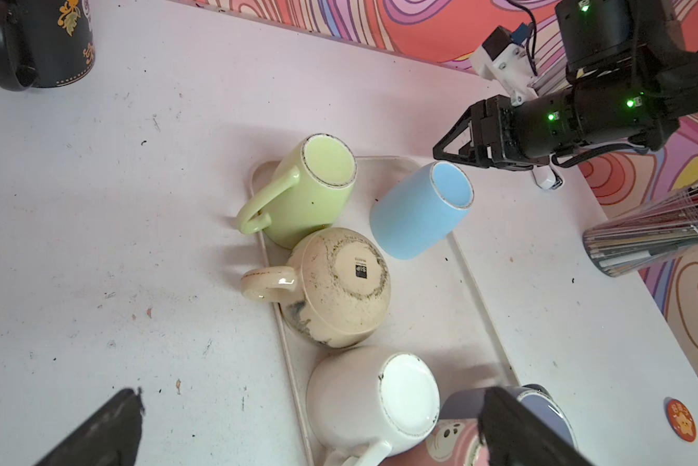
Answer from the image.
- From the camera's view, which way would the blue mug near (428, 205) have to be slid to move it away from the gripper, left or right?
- Right
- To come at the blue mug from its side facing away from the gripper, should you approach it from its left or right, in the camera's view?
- Right
